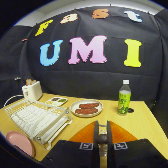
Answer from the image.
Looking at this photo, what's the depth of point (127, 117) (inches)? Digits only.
13.6
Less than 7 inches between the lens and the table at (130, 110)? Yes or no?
no
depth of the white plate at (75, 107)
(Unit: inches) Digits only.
19.9
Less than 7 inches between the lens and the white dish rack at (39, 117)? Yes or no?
no
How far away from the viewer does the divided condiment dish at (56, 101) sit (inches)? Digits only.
23.9
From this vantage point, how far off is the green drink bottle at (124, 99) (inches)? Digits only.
13.7
